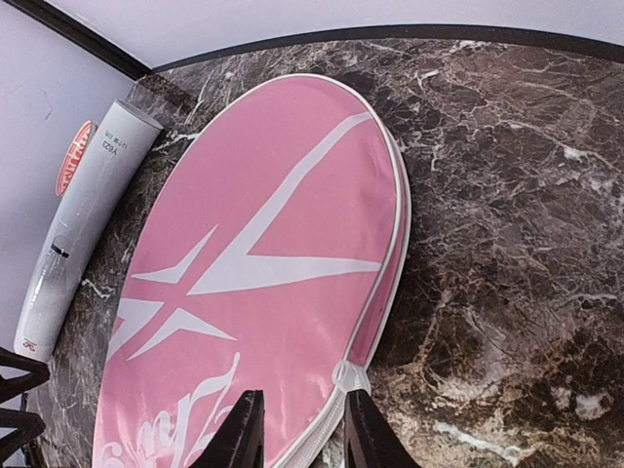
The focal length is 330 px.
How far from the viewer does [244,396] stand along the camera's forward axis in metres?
0.09

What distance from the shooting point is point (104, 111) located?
52.7 cm

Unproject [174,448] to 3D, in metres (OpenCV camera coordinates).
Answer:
(-0.081, 0.134, 0.170)

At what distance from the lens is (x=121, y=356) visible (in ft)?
0.74

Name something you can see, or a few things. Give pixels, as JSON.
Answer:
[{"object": "red cap", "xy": [76, 156]}]

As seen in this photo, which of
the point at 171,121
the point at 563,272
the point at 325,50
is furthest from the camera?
the point at 171,121

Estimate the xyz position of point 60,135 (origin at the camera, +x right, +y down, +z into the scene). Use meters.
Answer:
(-0.439, -0.180, 0.478)

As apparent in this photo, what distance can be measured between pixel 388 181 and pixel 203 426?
16.6 centimetres

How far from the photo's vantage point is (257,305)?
0.545 feet

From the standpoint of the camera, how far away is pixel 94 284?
34.6 centimetres

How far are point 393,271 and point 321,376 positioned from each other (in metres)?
0.05

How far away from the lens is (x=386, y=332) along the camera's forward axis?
0.15 meters

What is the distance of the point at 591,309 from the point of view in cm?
9.9

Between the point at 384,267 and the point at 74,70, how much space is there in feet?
2.08

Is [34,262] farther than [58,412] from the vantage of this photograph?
Yes

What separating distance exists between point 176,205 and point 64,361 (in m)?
0.33

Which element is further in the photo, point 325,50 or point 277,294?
point 325,50

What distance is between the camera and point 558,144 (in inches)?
4.84
